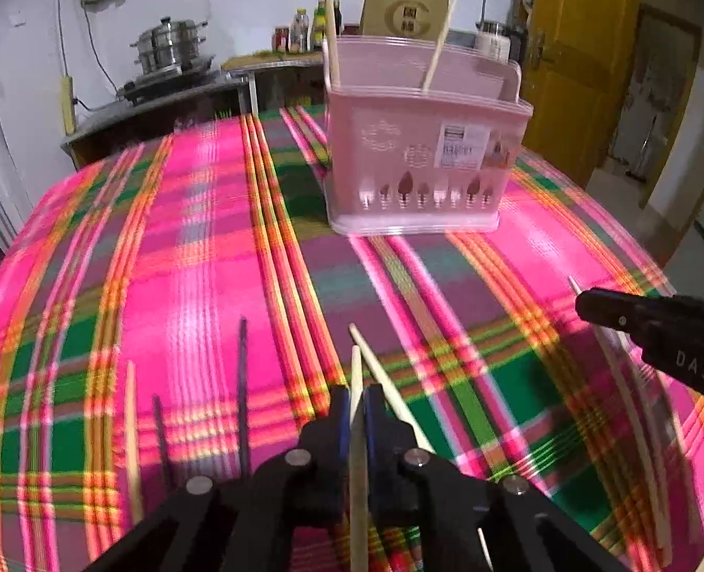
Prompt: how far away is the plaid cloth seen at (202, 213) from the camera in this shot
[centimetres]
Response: 26.1 centimetres or so.

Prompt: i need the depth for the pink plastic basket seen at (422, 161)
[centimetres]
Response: Somewhere near 20.6 centimetres.

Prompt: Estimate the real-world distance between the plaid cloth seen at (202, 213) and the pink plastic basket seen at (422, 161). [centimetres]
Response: About 19.1 centimetres apart.

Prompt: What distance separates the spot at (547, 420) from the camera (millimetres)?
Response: Approximately 140 millimetres.

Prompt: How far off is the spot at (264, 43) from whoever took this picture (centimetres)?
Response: 109.4 centimetres from the camera.

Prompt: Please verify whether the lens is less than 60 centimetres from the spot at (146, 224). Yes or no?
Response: yes

